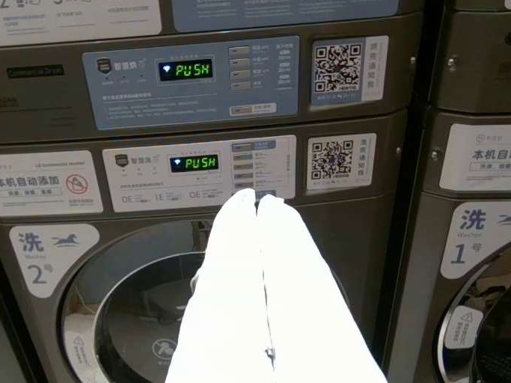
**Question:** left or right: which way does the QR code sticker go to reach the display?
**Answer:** left

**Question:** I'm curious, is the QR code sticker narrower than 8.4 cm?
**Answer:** yes

